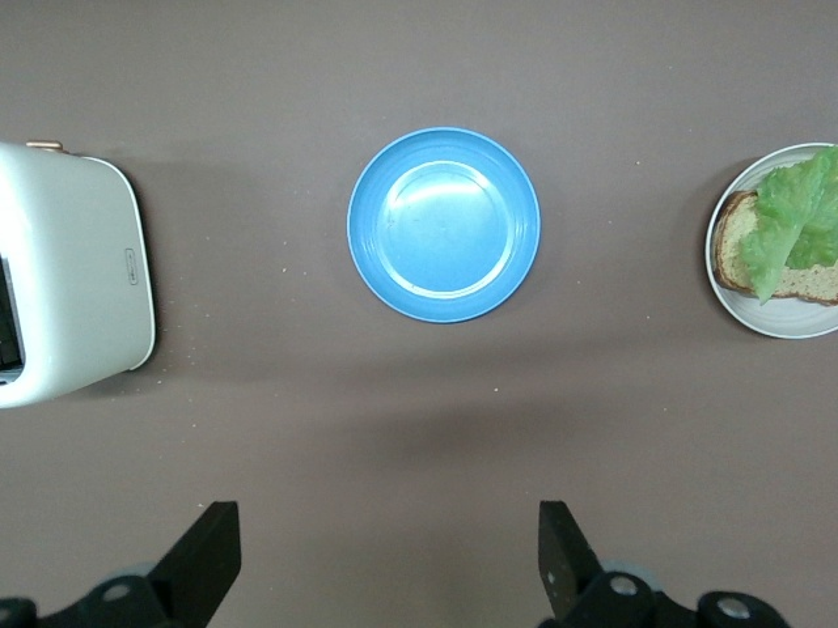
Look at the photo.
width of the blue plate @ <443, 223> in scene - 0.20 metres
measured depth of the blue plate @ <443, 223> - 0.54 metres
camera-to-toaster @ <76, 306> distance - 0.44 metres
